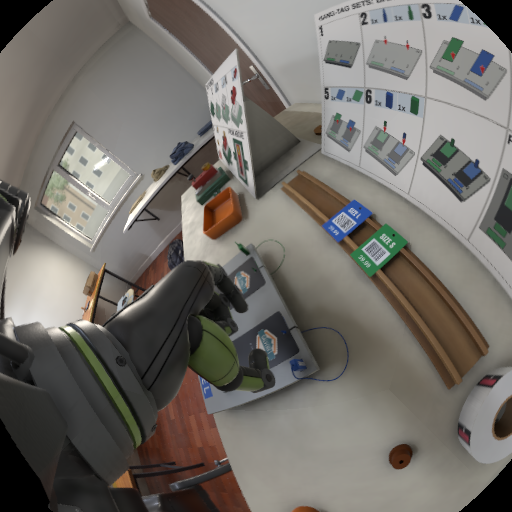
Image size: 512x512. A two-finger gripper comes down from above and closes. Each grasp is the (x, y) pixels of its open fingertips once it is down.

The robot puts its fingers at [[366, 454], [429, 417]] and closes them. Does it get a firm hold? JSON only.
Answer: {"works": false, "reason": "misses"}

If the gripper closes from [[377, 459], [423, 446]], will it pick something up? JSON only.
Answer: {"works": true}

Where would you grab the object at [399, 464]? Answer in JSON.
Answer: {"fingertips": [[378, 460], [422, 445]]}

